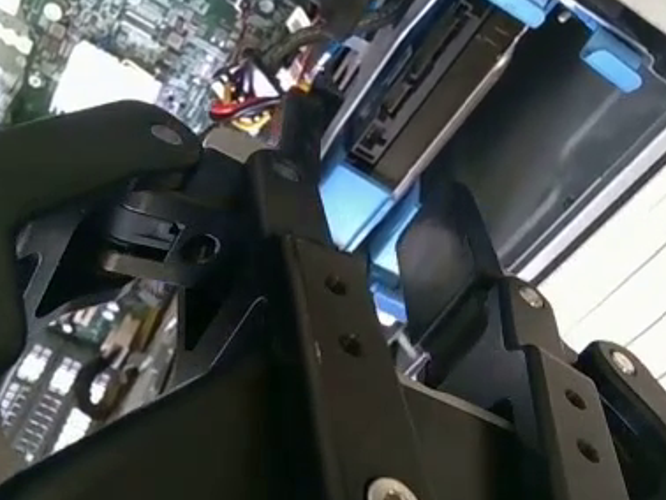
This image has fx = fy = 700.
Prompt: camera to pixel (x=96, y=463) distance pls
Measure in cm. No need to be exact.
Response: Roughly 7 cm.

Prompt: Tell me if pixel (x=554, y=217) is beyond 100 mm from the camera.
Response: Yes.

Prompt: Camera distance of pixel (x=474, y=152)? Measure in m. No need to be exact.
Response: Roughly 0.27 m.

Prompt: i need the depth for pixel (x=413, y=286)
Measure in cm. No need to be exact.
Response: Roughly 15 cm.

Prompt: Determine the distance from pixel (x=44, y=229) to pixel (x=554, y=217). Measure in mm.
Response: Roughly 160 mm.

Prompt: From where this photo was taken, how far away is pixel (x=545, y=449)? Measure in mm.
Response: Roughly 88 mm.

